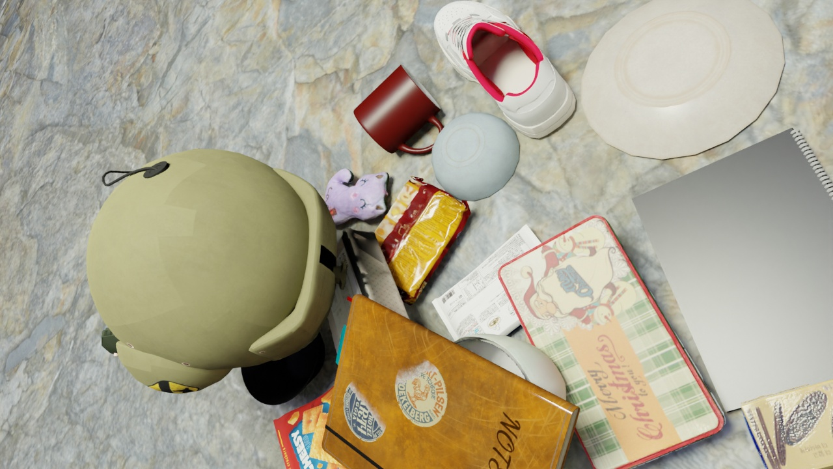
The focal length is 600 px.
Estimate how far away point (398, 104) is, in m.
0.70
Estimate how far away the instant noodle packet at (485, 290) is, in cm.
62.0
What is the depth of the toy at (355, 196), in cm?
76.1
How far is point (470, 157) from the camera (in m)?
0.66
